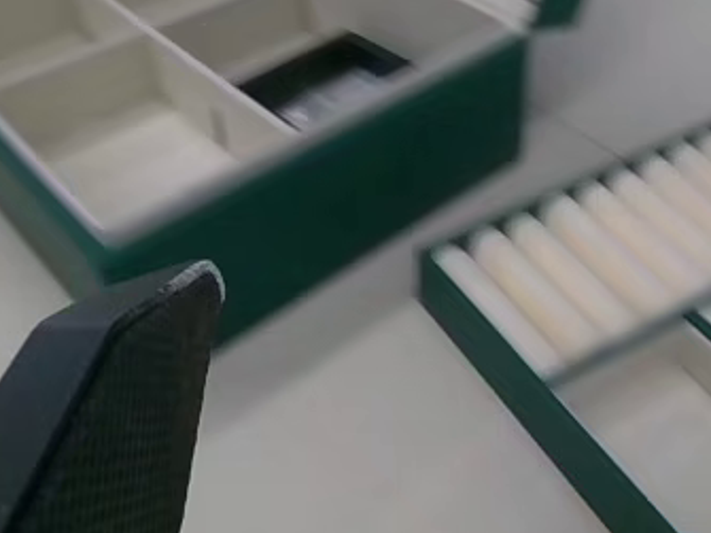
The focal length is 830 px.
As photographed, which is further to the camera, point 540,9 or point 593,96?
point 593,96

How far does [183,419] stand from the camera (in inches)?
3.57

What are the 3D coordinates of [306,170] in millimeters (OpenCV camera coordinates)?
(-14, -29, 256)

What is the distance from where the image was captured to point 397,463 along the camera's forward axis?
24.1 cm

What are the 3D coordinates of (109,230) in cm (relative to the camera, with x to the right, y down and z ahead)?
(-6.6, -1.0, 23.2)

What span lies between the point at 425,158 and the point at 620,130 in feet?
0.338

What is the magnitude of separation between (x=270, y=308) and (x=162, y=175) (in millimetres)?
89

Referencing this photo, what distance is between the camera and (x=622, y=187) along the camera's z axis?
0.288 metres

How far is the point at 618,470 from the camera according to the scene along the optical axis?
0.690ft

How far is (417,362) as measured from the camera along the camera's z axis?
266mm

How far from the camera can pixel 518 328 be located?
24.9 cm

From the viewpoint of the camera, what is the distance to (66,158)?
34.4 cm

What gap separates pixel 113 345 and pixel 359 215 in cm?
21.2

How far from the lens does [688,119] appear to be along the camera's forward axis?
13.44 inches

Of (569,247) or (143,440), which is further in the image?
(569,247)

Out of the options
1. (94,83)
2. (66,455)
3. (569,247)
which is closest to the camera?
(66,455)

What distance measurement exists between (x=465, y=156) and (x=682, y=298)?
0.095m

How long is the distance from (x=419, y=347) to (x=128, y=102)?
0.583 feet

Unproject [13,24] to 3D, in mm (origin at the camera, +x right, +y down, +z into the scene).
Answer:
(-156, -111, 392)

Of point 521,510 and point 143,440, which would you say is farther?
point 521,510

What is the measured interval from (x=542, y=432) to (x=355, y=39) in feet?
0.661

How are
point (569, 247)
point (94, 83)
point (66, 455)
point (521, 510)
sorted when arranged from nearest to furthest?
point (66, 455) → point (521, 510) → point (569, 247) → point (94, 83)

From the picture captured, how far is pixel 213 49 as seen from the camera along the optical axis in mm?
375
